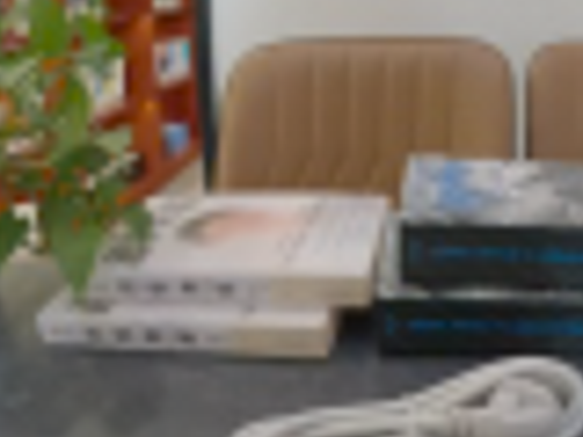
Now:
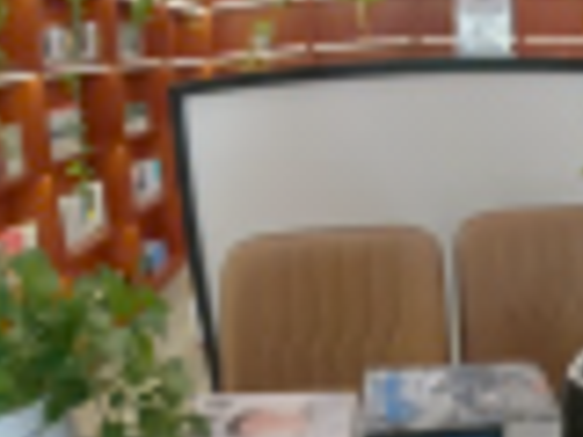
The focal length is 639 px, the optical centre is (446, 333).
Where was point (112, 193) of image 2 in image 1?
[133, 64]
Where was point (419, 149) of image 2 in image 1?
out of view
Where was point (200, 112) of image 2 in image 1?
out of view
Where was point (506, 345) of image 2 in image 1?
hidden
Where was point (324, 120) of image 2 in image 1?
out of view
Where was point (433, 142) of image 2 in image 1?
out of view
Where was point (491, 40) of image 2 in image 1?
out of view
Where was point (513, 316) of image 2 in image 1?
out of view
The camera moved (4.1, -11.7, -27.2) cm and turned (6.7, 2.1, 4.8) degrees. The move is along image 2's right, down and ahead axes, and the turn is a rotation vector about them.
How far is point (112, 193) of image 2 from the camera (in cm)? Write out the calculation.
Same point in image 1: (133, 64)
Lens distortion: too large to triangulate
Depth by eye ≈ 307.7 cm
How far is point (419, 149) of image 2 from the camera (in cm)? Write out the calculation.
Same point in image 1: out of view, so can't triangulate
Depth by eye ≈ 159.8 cm
